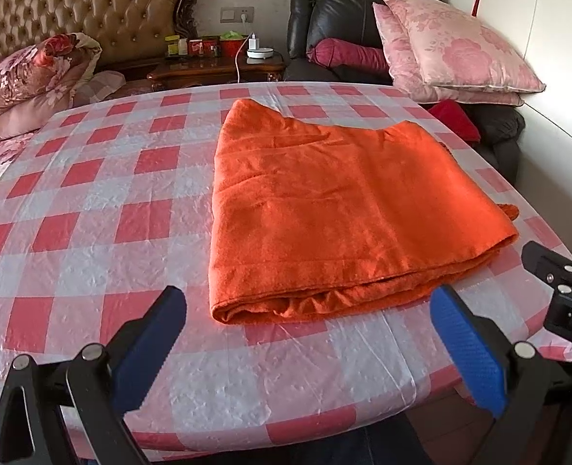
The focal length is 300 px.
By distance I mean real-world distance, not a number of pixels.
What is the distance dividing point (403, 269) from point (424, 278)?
0.073 feet

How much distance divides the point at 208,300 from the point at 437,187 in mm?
241

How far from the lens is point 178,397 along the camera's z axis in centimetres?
15.7

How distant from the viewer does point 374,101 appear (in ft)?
1.677

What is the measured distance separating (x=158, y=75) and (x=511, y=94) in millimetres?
1381

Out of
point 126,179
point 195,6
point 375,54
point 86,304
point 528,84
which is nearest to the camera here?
point 86,304

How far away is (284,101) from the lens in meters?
0.482

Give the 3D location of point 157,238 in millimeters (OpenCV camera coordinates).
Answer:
(-116, 7, 251)

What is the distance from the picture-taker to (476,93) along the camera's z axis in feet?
2.482

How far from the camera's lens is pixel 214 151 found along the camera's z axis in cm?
35.5

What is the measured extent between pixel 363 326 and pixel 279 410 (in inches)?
3.29

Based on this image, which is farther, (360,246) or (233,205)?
(233,205)

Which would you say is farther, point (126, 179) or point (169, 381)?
point (126, 179)

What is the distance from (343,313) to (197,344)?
10.4 centimetres

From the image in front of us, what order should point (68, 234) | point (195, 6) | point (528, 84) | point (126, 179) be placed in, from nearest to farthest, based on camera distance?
point (68, 234), point (126, 179), point (528, 84), point (195, 6)

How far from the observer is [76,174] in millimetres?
316

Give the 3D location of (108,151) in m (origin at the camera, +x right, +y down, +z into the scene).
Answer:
(-0.255, -0.108, 0.357)

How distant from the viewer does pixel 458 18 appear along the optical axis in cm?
70.7

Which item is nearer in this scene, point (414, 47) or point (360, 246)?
point (360, 246)

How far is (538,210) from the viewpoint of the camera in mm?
793

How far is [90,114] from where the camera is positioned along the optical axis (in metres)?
0.457

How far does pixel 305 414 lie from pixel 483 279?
19.2 cm

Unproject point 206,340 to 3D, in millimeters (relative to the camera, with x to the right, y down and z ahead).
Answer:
(-55, 74, 188)
